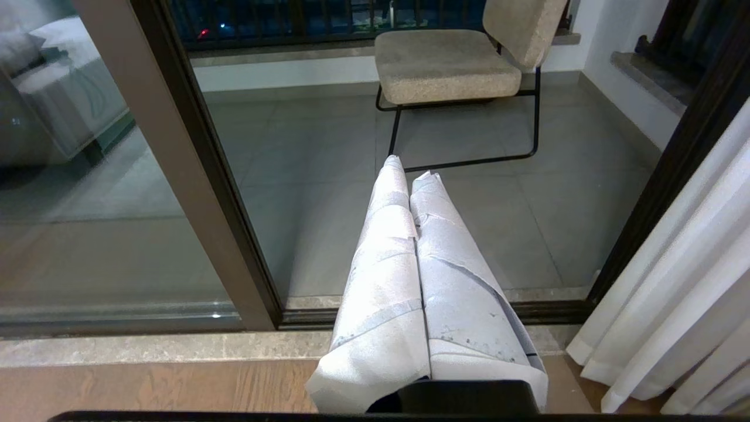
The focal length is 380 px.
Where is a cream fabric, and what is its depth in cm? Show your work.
Position in the image: (441, 65)
Endpoints: (377, 69), (505, 60)
Span in pixels = √((505 - 377)² + (69 - 60)²) = 128 px
True span ≈ 52.6 cm
Distance from the camera = focal length · true span / span in pixels = 380 · 52.6 / 128 = 156.2 cm
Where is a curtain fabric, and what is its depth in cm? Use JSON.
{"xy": [662, 337], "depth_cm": 73.8}
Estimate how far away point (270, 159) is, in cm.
180.4
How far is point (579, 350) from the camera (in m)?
0.98
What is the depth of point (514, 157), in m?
1.71
